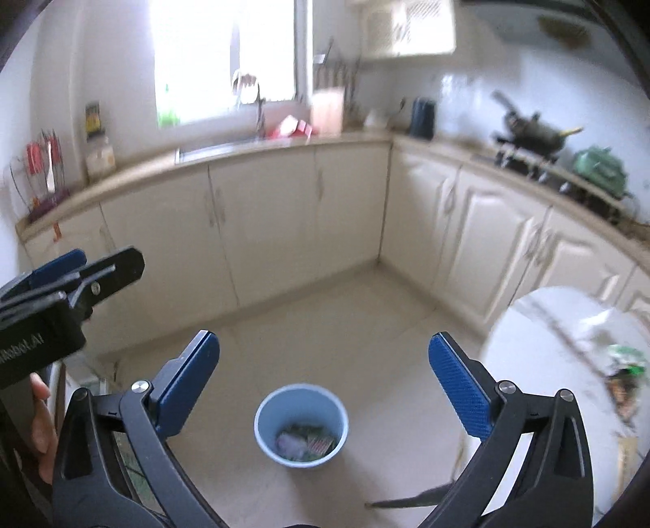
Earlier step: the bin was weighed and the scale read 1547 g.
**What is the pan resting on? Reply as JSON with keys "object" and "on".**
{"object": "pan", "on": "stove"}

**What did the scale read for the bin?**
1547 g

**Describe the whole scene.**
A kitchen with cream cabinets runs around a corner, with a sink below a bright window and a stove on the right. A light blue bin with some rubbish in it stands on the pale tiled floor, and part of a white table is at the right. Black gripper jaws with blue pads reach in from the bottom and left edges.

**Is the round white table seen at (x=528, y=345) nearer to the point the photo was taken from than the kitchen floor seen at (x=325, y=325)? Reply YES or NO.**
YES.

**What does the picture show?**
A gripper's view of a kitchen with cream cabinets, a light blue bin on the floor and a white table at the side.

